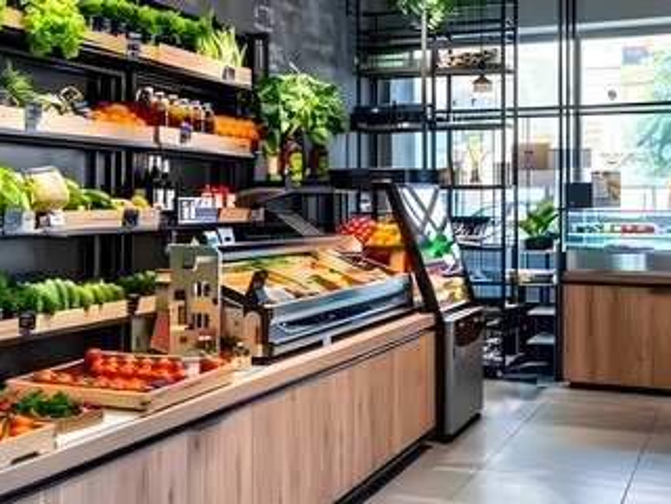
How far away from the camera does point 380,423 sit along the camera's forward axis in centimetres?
522

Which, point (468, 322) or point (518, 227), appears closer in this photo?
point (468, 322)

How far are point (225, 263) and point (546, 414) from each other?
12.1 feet

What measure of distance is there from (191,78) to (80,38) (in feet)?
4.98

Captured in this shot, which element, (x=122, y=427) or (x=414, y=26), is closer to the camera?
(x=122, y=427)

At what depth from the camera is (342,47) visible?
9.07 meters

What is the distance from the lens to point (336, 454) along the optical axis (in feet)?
15.1

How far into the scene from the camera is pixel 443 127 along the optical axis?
29.5ft

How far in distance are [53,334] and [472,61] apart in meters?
5.73

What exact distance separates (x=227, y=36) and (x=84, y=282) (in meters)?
2.10

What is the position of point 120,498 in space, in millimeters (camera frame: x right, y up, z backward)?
(-640, -735, -2989)

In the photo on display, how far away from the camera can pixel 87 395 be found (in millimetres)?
3275

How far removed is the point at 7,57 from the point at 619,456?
4.17m

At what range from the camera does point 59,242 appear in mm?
4885

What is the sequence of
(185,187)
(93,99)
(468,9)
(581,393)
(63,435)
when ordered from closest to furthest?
(63,435) → (93,99) → (185,187) → (581,393) → (468,9)

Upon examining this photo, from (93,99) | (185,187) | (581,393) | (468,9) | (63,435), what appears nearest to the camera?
(63,435)

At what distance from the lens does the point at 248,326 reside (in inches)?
160

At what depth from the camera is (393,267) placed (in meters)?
6.36

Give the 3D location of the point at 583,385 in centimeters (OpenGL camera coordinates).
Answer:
(203, -110, -858)

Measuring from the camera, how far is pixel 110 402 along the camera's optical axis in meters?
3.22

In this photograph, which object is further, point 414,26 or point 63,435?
point 414,26

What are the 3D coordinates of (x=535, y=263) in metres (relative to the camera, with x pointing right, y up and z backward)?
(2.09, -0.12, -10.91)

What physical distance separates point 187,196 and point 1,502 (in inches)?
148
